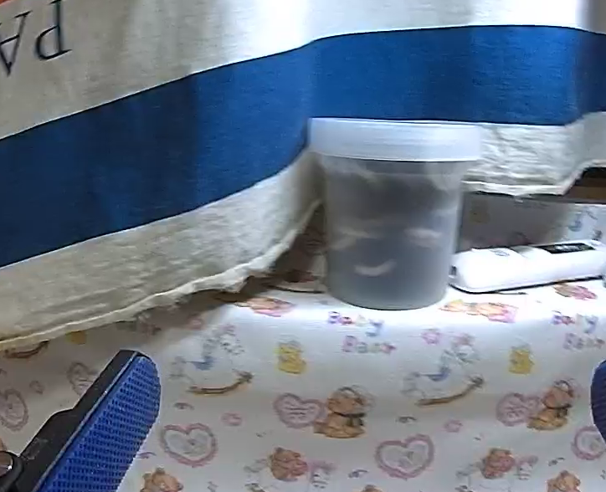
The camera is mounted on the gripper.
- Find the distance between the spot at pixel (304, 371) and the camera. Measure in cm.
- 28.2cm
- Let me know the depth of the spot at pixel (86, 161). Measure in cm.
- 24.4cm
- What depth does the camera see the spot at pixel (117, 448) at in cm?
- 9.3cm
